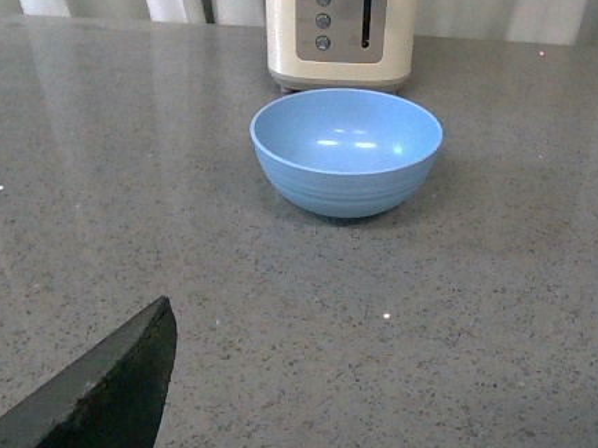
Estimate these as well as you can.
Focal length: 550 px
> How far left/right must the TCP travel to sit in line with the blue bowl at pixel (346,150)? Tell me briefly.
1.0 centimeters to the left, approximately.
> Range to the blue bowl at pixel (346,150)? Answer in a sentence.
Its depth is about 44.8 centimeters.
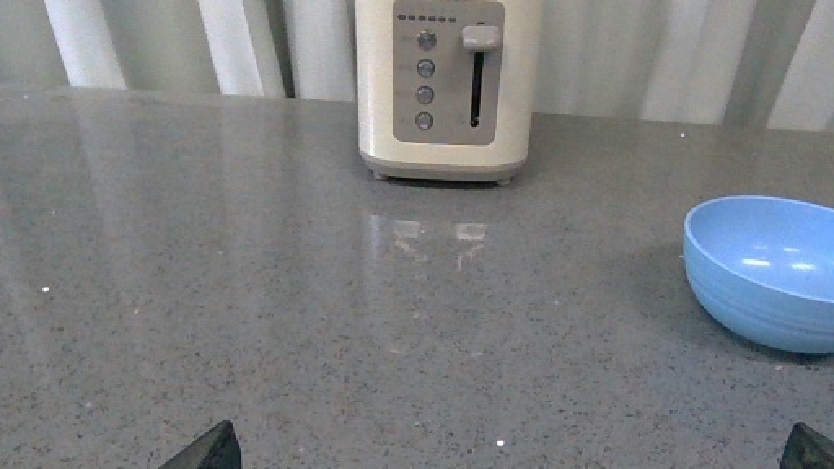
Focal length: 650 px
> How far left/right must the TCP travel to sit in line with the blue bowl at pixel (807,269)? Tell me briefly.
23.1 centimeters to the right, approximately.
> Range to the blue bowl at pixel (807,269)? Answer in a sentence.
Its depth is about 42.6 centimeters.
